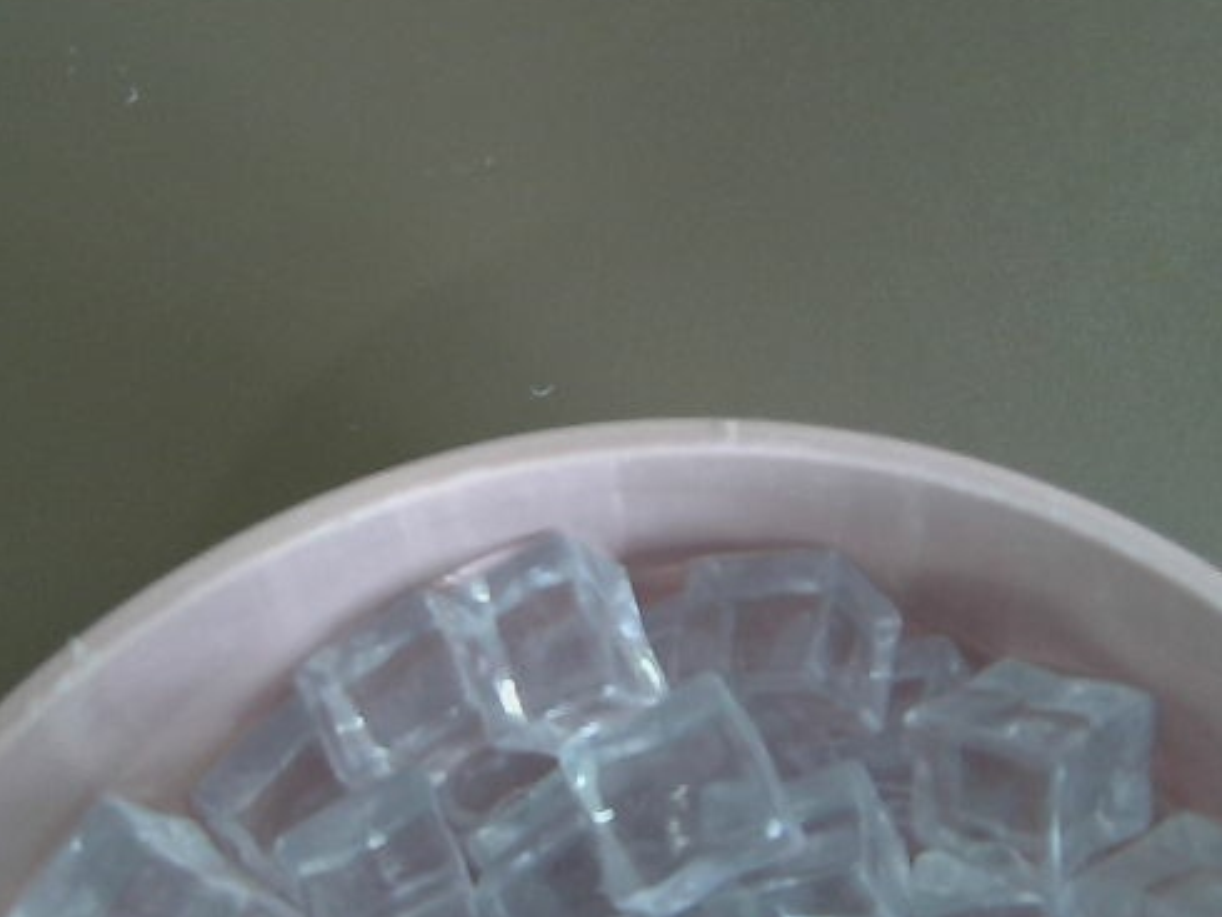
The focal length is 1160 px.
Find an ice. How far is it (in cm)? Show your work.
Pixel: (1030, 760)
Edges: (1010, 849), (1048, 673)
Apparent size = √((1048 - 1010)² + (849 - 673)²) = 180 px
Actual size ≈ 2.5 cm
Distance from the camera = focal length · actual size / apparent size = 1160 · 2.5 / 180 = 16.1 cm
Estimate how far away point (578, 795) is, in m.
0.16
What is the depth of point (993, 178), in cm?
22.7
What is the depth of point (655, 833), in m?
0.16
